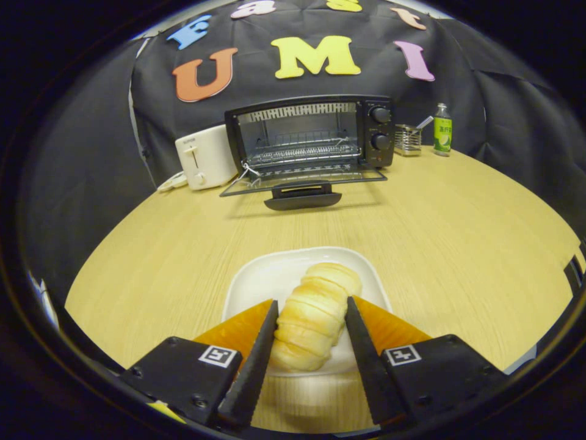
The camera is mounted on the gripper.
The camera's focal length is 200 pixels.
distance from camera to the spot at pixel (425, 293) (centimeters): 14.1
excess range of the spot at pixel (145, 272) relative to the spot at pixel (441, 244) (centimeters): 4.8
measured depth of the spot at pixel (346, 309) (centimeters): 12.6
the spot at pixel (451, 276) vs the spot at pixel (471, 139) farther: spot at pixel (471, 139)
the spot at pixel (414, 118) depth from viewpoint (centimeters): 61.2
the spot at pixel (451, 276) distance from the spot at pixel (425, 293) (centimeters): 4.0
